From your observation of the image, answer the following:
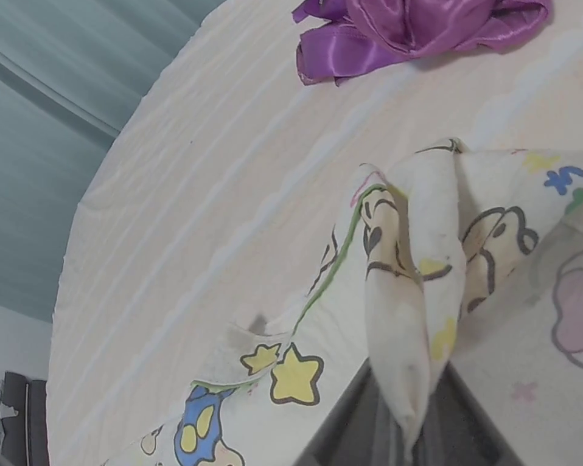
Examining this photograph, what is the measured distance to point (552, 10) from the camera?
0.104m

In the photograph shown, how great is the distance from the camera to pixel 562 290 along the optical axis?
0.264 ft

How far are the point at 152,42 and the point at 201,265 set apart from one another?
1315mm

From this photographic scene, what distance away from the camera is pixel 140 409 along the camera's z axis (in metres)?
0.279

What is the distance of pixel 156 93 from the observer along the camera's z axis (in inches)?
34.16

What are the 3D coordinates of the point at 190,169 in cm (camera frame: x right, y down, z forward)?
(-11.9, -7.0, 37.1)

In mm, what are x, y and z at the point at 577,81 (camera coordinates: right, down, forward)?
(122, -66, 89)

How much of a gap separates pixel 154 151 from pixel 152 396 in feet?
1.364

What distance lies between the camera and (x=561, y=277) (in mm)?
82

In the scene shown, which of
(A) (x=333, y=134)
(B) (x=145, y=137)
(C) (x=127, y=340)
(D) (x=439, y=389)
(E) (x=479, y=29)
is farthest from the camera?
(B) (x=145, y=137)

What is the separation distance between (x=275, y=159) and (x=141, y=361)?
232 mm

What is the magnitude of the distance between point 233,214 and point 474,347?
198 millimetres

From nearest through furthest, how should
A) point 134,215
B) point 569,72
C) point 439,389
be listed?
point 439,389 < point 569,72 < point 134,215

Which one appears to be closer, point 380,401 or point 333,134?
point 380,401

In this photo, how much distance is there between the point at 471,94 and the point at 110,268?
54.1cm

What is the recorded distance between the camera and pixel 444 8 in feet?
0.402

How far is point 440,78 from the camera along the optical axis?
0.148m

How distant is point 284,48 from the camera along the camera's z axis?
1.052 feet

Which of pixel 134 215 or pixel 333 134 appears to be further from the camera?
pixel 134 215

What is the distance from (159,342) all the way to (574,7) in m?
0.389

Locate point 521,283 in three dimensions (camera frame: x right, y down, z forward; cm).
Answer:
(7.8, 2.0, 9.0)

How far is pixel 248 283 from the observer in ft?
0.686

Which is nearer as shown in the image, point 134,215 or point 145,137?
point 134,215
